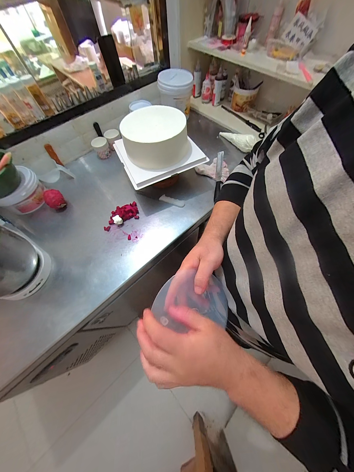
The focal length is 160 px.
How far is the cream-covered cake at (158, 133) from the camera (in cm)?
67.0
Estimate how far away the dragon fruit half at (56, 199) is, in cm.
74.4
